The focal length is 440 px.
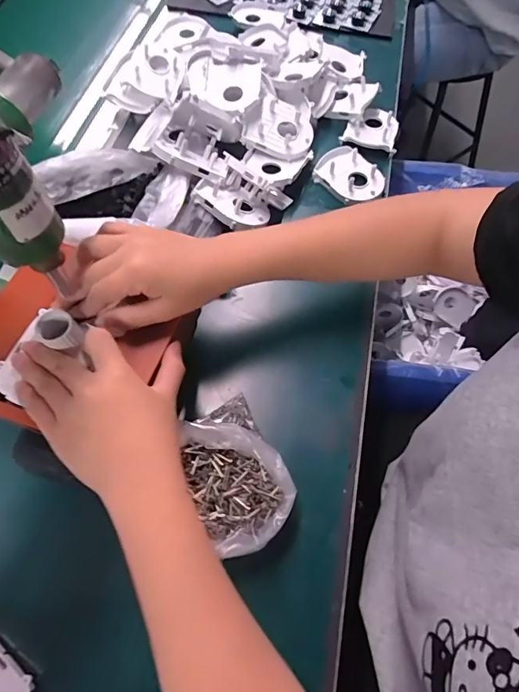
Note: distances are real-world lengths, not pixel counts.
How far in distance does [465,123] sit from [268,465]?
1.468 m

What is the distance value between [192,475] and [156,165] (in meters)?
0.349

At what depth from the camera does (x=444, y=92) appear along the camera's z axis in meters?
1.269

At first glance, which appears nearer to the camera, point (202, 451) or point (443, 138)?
point (202, 451)

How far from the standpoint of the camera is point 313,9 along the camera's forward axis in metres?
0.656

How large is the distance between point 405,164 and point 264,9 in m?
0.335

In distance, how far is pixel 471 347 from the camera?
68.3cm

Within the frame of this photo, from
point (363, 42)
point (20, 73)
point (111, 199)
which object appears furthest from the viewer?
point (363, 42)

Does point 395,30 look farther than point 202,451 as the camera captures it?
Yes

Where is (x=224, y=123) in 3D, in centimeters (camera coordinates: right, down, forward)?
(-3.8, -25.9, 49.3)

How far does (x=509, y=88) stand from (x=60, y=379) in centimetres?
123.2

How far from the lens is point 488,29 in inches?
34.90

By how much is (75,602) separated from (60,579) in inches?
0.82

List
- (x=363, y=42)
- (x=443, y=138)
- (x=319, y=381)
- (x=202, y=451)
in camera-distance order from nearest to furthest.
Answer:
1. (x=202, y=451)
2. (x=319, y=381)
3. (x=363, y=42)
4. (x=443, y=138)

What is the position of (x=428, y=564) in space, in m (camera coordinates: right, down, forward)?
(0.115, 0.146, 0.306)

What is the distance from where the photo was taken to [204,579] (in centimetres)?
27.6

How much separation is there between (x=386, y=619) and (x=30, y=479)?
32.4 cm

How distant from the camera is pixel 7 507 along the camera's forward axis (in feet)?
1.247

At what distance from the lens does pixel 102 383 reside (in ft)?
0.995

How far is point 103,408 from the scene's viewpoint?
0.299 meters

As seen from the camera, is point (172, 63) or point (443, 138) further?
point (443, 138)

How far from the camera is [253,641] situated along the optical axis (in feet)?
0.893

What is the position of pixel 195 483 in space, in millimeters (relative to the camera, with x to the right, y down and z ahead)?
(-48, 105, 358)
